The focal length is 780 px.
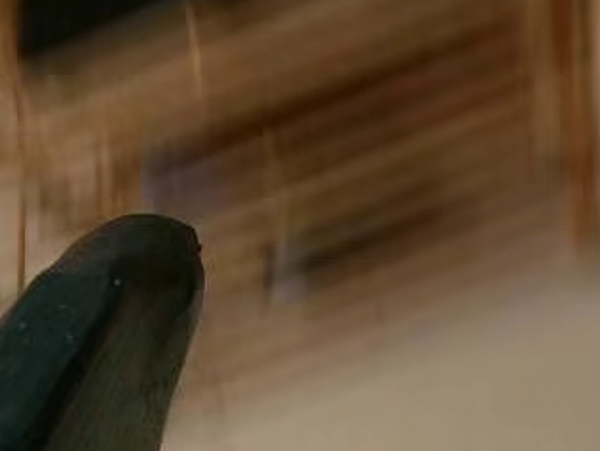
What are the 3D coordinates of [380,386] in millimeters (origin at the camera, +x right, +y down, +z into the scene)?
(91, 177, 865)

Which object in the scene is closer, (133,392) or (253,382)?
(133,392)

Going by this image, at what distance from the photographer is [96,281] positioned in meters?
0.078

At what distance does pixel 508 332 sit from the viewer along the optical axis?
834 millimetres

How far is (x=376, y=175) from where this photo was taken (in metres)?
0.845

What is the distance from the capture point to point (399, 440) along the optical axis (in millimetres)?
836

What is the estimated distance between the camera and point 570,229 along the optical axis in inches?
33.66

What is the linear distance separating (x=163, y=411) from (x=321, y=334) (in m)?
0.830

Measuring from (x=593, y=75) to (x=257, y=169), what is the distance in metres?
0.354

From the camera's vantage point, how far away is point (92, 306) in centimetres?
7.4

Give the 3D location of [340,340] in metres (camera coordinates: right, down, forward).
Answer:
(0.049, 0.132, 0.905)

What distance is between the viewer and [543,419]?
0.793m

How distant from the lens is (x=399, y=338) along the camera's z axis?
0.878m

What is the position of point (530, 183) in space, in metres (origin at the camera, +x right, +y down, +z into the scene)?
(0.271, -0.049, 0.888)

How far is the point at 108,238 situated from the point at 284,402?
835 millimetres

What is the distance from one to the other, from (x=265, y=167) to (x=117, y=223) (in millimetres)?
731

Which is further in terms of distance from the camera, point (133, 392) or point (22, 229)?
point (22, 229)

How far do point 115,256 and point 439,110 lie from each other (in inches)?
29.02

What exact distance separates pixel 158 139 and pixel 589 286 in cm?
48.2

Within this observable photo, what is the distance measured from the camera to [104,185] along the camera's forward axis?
824mm
